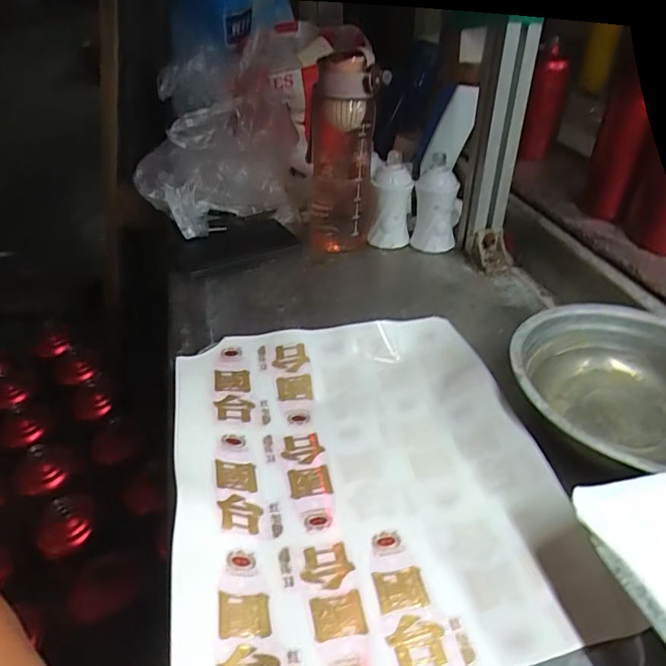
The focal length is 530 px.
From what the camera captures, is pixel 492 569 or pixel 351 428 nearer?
pixel 492 569

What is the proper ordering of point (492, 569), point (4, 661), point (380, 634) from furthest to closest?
point (492, 569) > point (380, 634) > point (4, 661)

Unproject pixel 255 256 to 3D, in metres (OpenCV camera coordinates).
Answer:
(-0.099, -0.098, 0.677)

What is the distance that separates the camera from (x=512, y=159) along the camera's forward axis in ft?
2.068

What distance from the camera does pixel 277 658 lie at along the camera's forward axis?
0.291 metres

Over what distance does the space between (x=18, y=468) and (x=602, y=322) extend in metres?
0.720

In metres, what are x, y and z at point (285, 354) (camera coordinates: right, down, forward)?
(-0.045, 0.020, 0.495)

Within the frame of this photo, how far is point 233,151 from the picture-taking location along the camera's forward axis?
0.727 metres

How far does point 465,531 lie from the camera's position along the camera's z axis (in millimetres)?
362

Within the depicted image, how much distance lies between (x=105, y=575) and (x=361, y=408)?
0.371 meters

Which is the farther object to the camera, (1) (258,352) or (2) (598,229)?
(2) (598,229)

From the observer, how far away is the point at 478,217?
675 mm

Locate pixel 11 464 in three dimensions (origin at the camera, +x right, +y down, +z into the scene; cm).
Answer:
(-42.9, 17.6, 70.2)

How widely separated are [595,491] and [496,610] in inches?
3.71

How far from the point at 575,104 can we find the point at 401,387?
0.760m

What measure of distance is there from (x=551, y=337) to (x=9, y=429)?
28.50 inches

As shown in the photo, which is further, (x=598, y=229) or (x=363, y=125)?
(x=598, y=229)

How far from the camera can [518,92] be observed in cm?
58.9

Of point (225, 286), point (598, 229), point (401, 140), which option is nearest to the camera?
point (225, 286)

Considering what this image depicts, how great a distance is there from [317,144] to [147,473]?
47.2 centimetres

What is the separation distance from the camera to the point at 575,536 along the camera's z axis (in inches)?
13.41

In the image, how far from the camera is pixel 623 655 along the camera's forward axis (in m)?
0.290

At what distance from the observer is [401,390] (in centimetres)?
47.5
